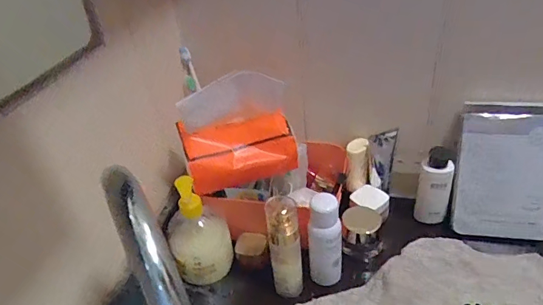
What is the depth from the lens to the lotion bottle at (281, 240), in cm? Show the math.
Opposite edges: (279, 195), (289, 297)
Real size across the line of sight ≈ 13.5 cm
Size in pixels = sqrt((289 - 279)^2 + (297 - 195)^2) = 102 px
Focal length ≈ 420 px
Distance = focal length * real size / size in pixels = 420 * 13.5 / 102 = 55.6 cm
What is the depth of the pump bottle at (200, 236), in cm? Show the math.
Opposite edges: (179, 176), (214, 282)
Real size across the line of sight ≈ 15.8 cm
Size in pixels = sqrt((214 - 179)^2 + (282 - 176)^2) = 112 px
Distance = focal length * real size / size in pixels = 420 * 15.8 / 112 = 59.2 cm
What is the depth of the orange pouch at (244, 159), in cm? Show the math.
Opposite edges: (187, 166), (295, 138)
Real size across the line of sight ≈ 15.7 cm
Size in pixels = sqrt((295 - 187)^2 + (166 - 138)^2) = 112 px
Distance = focal length * real size / size in pixels = 420 * 15.7 / 112 = 58.9 cm
